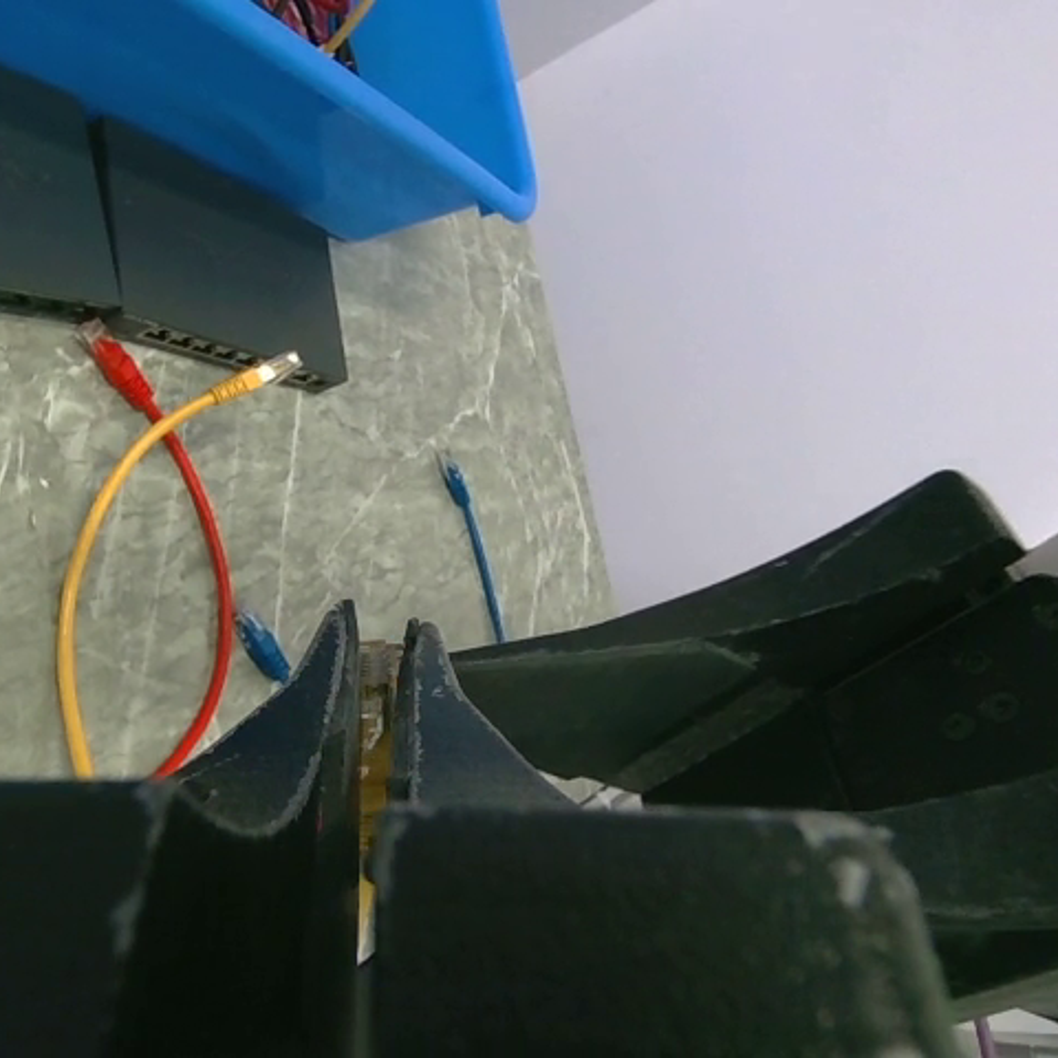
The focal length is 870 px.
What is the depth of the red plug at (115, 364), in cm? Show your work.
Real size ≈ 4.5 cm
Opposite edges: (81, 324), (148, 402)
Size in pixels = √((148 - 81)² + (402 - 324)²) = 103 px
Distance from the camera = focal length · real size / size in pixels = 870 · 4.5 / 103 = 38.0 cm
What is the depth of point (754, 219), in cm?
78.3
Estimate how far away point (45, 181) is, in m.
0.361
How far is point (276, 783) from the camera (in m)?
0.079
